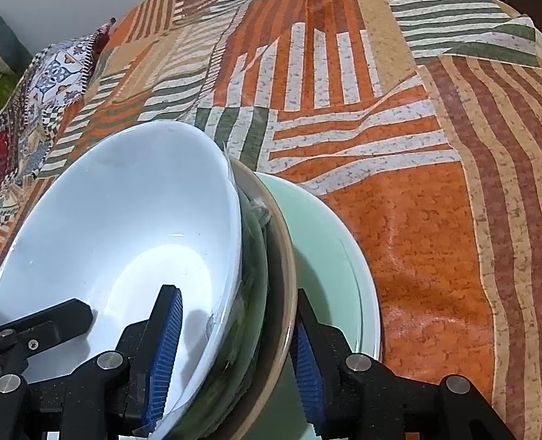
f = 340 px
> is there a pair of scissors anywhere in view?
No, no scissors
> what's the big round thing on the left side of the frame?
a white bowl or cup
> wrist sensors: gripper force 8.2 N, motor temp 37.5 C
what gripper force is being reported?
The gripper force reads 8.2 N.
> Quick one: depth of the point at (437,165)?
170 mm
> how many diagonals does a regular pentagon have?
five
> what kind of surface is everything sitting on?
It's a striped, patterned cloth in rust, tan and green tones.
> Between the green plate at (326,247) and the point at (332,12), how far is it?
287 mm
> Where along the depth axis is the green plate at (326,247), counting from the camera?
156 mm
